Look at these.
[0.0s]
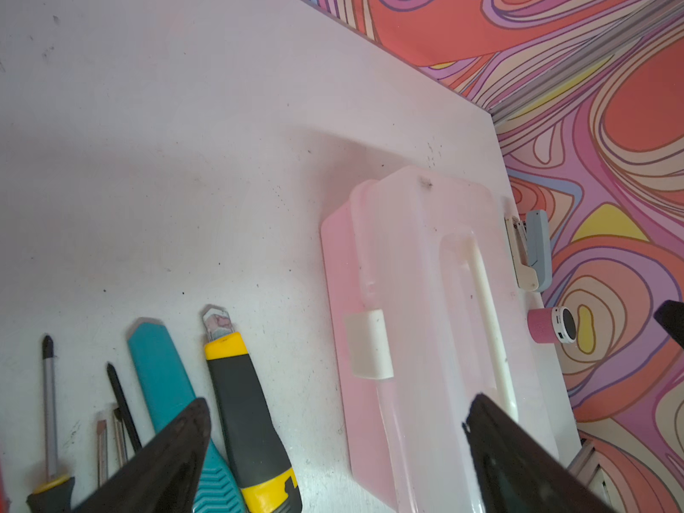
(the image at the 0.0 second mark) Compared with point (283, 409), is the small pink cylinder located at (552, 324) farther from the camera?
yes
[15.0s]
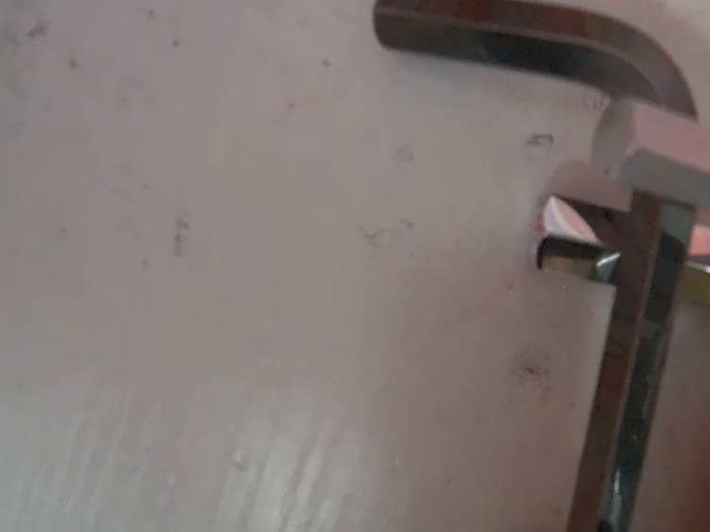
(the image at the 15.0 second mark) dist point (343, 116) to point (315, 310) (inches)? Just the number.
1.0
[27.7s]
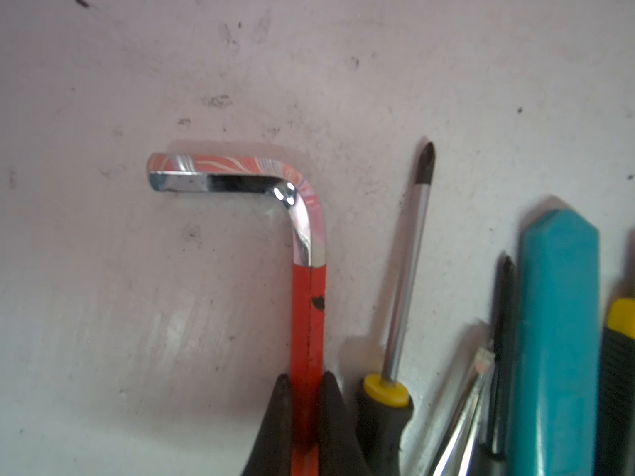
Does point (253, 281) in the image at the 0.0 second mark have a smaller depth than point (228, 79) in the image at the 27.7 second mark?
no
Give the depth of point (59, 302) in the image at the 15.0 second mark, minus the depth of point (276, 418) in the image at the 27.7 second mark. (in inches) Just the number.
1.3
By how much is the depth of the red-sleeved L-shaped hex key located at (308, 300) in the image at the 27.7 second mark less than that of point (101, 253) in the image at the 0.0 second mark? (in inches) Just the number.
4.4
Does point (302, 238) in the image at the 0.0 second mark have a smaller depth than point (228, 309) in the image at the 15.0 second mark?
no
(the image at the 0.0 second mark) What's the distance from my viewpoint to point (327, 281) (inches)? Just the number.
11.9
